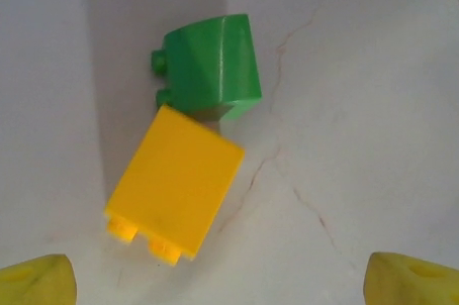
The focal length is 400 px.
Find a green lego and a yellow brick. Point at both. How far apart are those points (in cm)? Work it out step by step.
Green lego: at (206, 64), depth ~ 13.3 cm
Yellow brick: at (168, 195), depth ~ 12.0 cm
Gap across the image ~ 4.3 cm
Depth gap = 13.3 - 12.0 = 1.3 cm
Distance = sqrt(gap across the image**2 + depth gap**2) = sqrt(4.3**2 + 1.3**2) = 4.5 cm
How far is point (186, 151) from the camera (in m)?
0.123
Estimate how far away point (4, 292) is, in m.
0.073
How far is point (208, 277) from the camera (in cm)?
15.0
